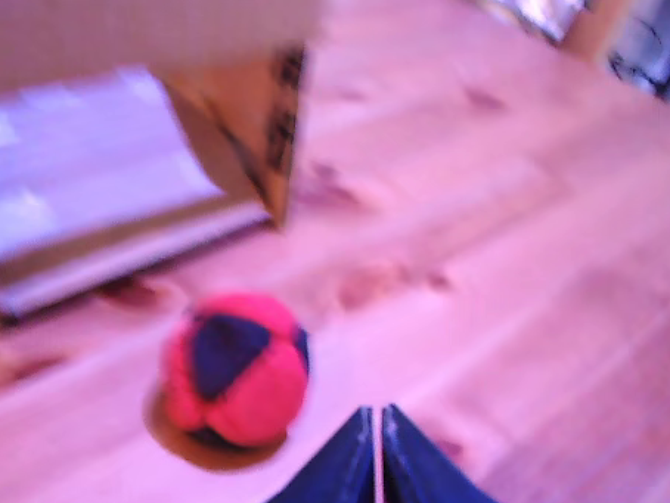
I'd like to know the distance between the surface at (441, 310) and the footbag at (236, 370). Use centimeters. 13.5 centimeters.
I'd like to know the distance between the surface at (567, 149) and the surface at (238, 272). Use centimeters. 28.1 centimeters.
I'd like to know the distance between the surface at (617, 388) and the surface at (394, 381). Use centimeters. 10.7 centimeters.
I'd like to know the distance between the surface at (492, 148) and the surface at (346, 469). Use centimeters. 40.4 centimeters.
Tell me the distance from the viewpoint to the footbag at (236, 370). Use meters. 0.229 meters.
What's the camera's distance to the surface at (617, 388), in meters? 0.307 meters.
